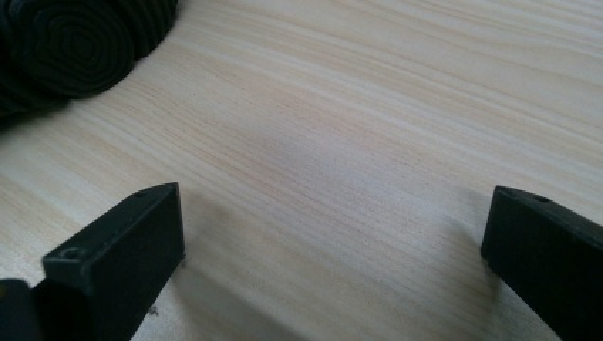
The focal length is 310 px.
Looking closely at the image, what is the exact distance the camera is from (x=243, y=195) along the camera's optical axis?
0.112m

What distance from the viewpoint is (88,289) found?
0.049 metres

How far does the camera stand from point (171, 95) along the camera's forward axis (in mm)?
131

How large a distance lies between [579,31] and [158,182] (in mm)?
202

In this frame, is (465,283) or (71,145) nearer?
(465,283)

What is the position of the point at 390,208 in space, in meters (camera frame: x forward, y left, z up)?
(0.109, -0.032, -0.013)

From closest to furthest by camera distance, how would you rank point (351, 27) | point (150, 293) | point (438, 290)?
point (150, 293) → point (438, 290) → point (351, 27)

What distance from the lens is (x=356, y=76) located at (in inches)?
5.37

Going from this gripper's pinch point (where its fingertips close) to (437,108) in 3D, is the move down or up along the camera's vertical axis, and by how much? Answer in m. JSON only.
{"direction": "up", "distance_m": 0.032}

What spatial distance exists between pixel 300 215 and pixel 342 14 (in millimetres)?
106

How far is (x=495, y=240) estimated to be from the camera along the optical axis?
0.082 meters

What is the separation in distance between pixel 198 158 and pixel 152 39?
64 millimetres

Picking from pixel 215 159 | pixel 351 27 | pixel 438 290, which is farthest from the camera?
pixel 351 27

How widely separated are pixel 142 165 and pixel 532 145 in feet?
0.496

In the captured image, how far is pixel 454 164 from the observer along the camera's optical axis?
4.61 inches

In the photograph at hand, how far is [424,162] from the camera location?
4.62 inches

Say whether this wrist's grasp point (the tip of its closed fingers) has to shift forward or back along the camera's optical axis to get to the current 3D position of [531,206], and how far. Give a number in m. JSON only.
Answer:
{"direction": "back", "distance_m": 0.042}

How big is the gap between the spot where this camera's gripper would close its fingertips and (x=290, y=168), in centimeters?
1.5

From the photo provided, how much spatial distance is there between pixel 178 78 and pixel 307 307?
10.8 cm

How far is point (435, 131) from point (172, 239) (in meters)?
0.103

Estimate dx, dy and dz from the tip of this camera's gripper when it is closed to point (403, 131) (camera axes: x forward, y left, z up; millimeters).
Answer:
(11, -32, 22)

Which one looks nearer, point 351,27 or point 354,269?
point 354,269

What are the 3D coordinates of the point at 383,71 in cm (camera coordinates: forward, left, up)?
(13.7, -3.7, 4.4)

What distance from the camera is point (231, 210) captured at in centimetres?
10.9

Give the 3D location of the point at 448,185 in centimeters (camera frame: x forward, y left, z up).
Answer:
(11.3, -5.4, -0.6)

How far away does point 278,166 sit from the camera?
0.384 feet

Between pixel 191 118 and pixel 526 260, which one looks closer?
pixel 526 260
